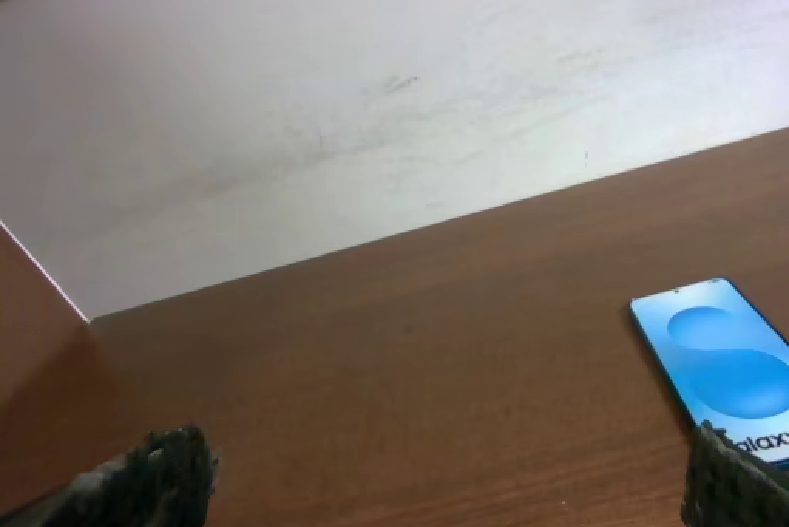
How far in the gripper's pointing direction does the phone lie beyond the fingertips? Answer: 16 centimeters more.
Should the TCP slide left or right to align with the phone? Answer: Confirmed: right.
